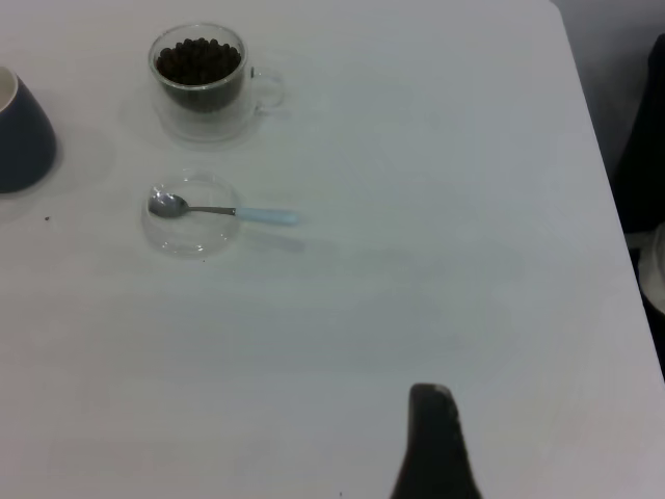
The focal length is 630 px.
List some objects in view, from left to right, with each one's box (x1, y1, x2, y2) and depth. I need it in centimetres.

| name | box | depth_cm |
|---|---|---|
| dark blue cup | [0, 67, 56, 192] | 54.3 |
| clear glass saucer | [141, 169, 239, 257] | 55.5 |
| clear glass mug | [149, 23, 284, 142] | 59.3 |
| spoon with blue handle | [149, 192, 299, 226] | 55.9 |

